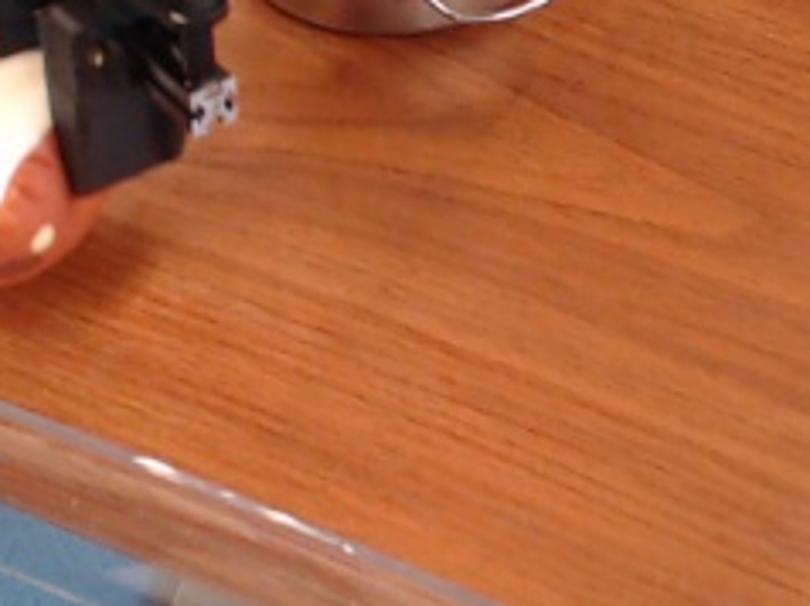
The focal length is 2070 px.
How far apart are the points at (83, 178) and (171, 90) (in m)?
0.044
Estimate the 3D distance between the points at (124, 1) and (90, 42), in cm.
1.0
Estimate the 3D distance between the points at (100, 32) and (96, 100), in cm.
1.6
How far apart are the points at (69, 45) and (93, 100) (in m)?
0.013
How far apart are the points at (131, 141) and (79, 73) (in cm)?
3.3
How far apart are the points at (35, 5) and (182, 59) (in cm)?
6.8
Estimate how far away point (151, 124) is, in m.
0.437
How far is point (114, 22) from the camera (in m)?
0.403
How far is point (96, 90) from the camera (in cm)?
40.9
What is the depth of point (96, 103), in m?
0.411
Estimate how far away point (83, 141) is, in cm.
42.0
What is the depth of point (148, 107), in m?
0.434
